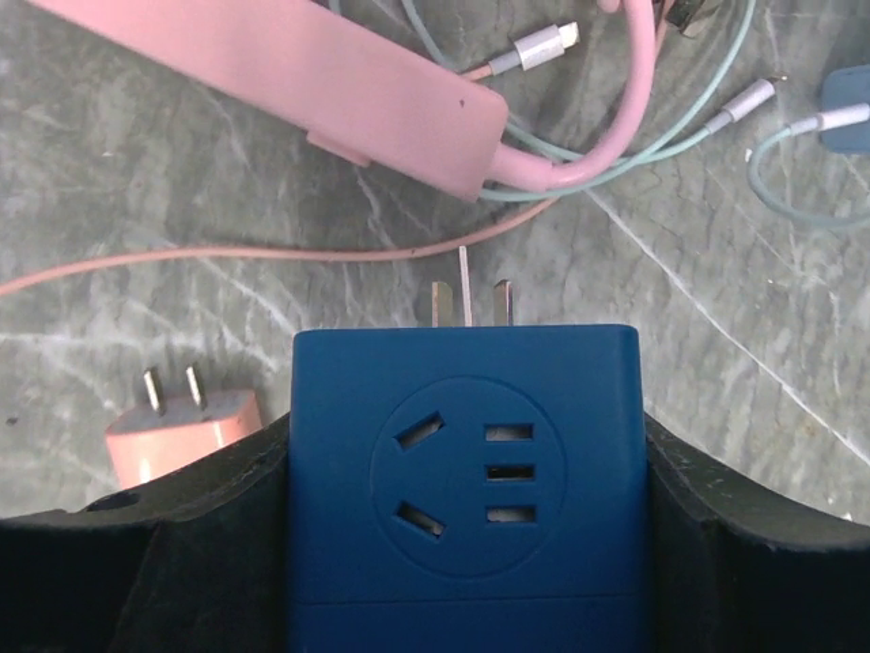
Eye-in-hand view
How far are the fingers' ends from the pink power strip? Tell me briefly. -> The pink power strip is located 2.9 in from the end effector's fingertips.
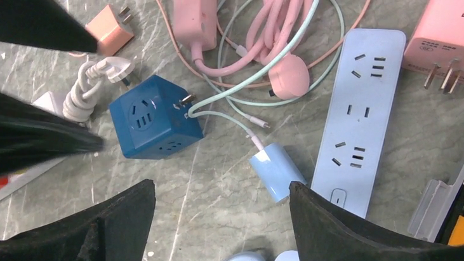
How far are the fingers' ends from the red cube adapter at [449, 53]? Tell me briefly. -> The red cube adapter at [449, 53] is located 6.7 in from the end effector's fingertips.
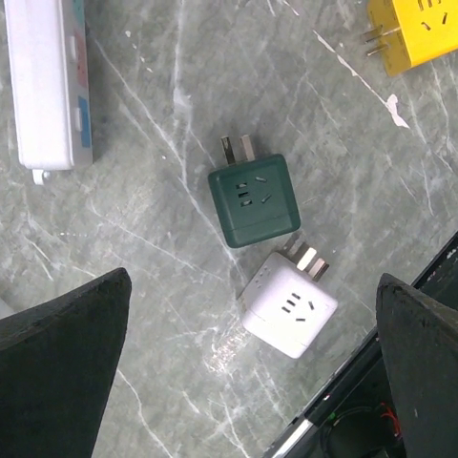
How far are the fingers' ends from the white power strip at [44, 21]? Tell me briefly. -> The white power strip at [44, 21] is located 7.9 in from the end effector's fingertips.
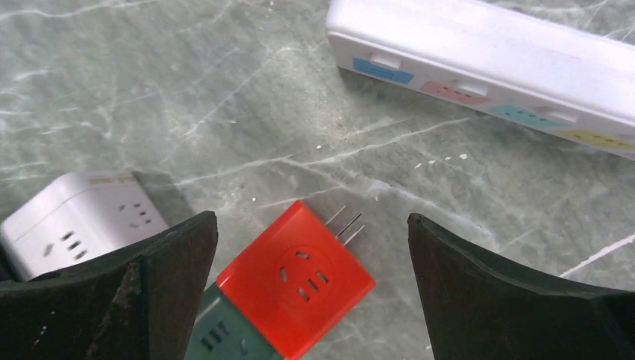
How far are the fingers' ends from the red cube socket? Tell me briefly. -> The red cube socket is located 1.5 in from the end effector's fingertips.
